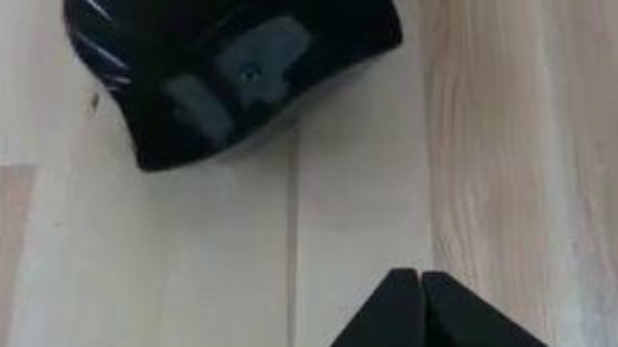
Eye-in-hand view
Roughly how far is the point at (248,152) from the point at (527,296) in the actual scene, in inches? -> Around 4.2 inches, point to point.
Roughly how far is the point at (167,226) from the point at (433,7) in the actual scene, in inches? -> Around 4.9 inches, point to point.
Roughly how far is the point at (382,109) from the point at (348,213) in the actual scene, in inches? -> Around 1.6 inches, point to point.
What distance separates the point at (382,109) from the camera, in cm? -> 24.3 centimetres or so.
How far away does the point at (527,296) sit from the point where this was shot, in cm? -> The point at (527,296) sits about 20.9 centimetres away.
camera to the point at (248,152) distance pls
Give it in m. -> Around 0.244 metres.
